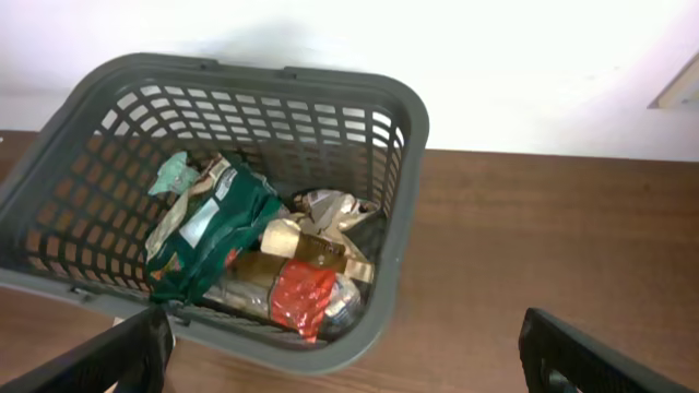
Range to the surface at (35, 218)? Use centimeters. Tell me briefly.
Along the camera's viewing axis, the surface at (35, 218) is 39.8 centimeters out.

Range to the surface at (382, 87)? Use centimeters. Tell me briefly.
Along the camera's viewing axis, the surface at (382, 87) is 38.8 centimeters out.

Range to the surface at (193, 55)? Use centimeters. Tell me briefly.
Along the camera's viewing axis, the surface at (193, 55) is 54.1 centimeters out.

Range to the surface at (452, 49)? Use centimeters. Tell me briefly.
Along the camera's viewing axis, the surface at (452, 49) is 47.1 centimeters out.

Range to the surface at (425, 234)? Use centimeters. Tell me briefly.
Along the camera's viewing axis, the surface at (425, 234) is 59.6 centimeters out.

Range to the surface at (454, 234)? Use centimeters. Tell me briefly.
Along the camera's viewing axis, the surface at (454, 234) is 59.0 centimeters out.

